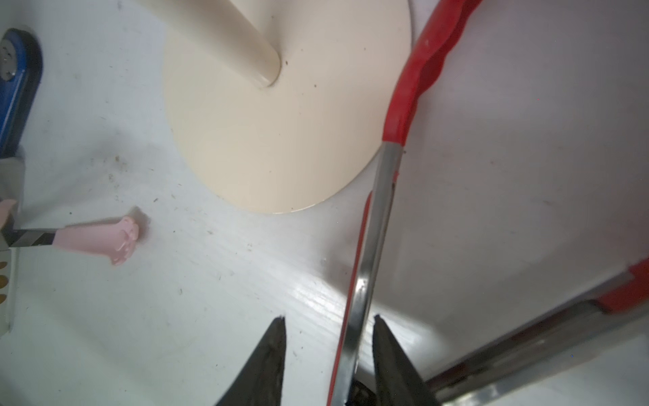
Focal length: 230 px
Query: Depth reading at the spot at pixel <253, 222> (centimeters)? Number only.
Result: 13.0
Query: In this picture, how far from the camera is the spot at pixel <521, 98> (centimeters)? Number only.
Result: 9.0
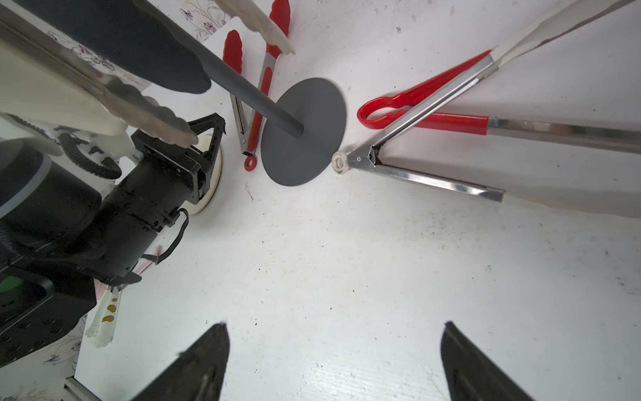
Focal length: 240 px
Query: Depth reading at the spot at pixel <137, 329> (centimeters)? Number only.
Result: 46.0
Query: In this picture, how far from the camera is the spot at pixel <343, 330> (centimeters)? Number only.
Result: 23.3
